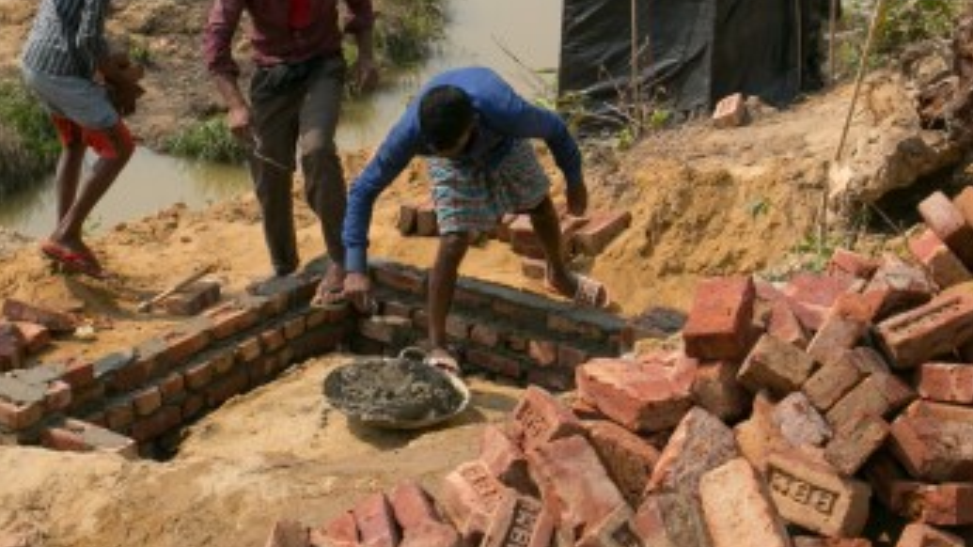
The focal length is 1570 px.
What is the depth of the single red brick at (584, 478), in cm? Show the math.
Endpoints: (546, 438), (603, 523)
Actual size ≈ 23.4 cm
Size in the image = √((603 − 546)² + (523 − 438)²) = 102 px
Distance = focal length × actual size / size in the image = 1570 × 23.4 / 102 = 360.2 cm
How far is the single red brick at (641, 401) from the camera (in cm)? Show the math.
Endpoints: (575, 393), (693, 398)
Actual size ≈ 28.7 cm
Size in the image = √((693 − 575)² + (398 − 393)²) = 118 px
Distance = focal length × actual size / size in the image = 1570 × 28.7 / 118 = 381.9 cm
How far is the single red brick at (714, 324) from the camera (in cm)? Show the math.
Endpoints: (718, 276), (718, 362)
Actual size ≈ 20.8 cm
Size in the image = 362 − 276 = 86 px
Distance = focal length × actual size / size in the image = 1570 × 20.8 / 86 = 379.7 cm
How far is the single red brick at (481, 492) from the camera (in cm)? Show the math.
Endpoints: (441, 476), (493, 521)
Actual size ≈ 16.2 cm
Size in the image = √((493 − 441)² + (521 − 476)²) = 69 px
Distance = focal length × actual size / size in the image = 1570 × 16.2 / 69 = 368.6 cm
